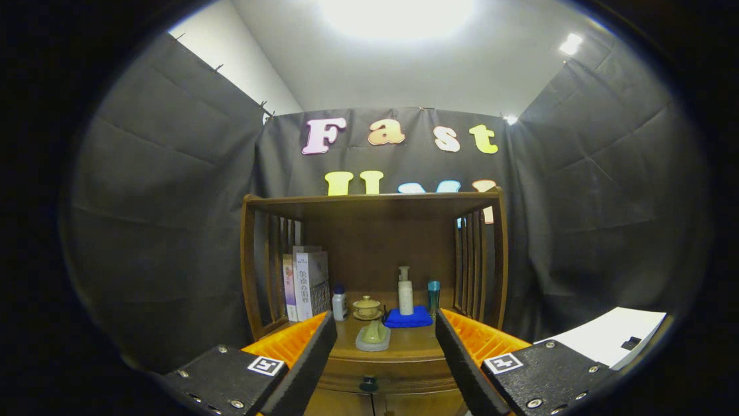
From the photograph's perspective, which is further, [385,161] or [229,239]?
[385,161]

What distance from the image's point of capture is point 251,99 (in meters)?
1.255

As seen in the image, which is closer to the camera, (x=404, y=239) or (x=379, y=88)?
(x=404, y=239)

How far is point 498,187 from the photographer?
1.276 feet

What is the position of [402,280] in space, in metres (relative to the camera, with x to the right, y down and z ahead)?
(0.098, 0.255, 0.624)

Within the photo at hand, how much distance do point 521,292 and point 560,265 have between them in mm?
338

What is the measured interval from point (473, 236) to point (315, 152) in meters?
1.086

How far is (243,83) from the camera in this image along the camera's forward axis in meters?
1.413

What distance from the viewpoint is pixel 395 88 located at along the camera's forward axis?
7.387ft

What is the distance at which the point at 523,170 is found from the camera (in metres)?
1.135

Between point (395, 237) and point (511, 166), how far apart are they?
1101mm

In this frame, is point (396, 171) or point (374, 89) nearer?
point (396, 171)

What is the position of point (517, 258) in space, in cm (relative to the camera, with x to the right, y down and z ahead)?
(87.6, 33.3, 103.9)

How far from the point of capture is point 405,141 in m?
1.320

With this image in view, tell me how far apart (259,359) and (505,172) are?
1.554m

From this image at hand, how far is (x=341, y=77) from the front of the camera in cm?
215.6

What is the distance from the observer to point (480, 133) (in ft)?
4.468

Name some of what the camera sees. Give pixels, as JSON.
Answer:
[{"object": "drawer", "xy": [388, 374]}]
